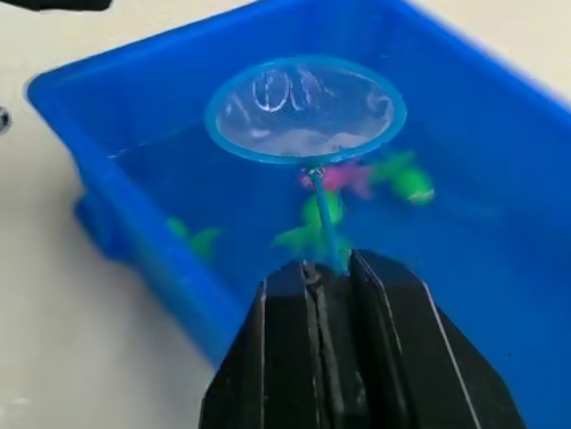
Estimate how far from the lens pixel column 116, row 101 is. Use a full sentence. The camera sees pixel column 116, row 101 at a depth of 24.3 cm.
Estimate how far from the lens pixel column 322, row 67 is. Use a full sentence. The camera sees pixel column 322, row 67 at a depth of 21.2 cm.
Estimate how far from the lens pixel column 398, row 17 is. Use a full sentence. The camera sees pixel column 398, row 17 at a depth of 27.2 cm.
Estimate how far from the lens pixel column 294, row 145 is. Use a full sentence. The camera sees pixel column 294, row 145 at a depth of 20.7 cm.
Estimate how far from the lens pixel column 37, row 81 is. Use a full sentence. The camera sees pixel column 37, row 81 at a depth of 22.1 cm.
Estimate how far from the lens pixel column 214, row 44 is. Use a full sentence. The camera sees pixel column 214, row 44 at a depth of 25.5 cm.
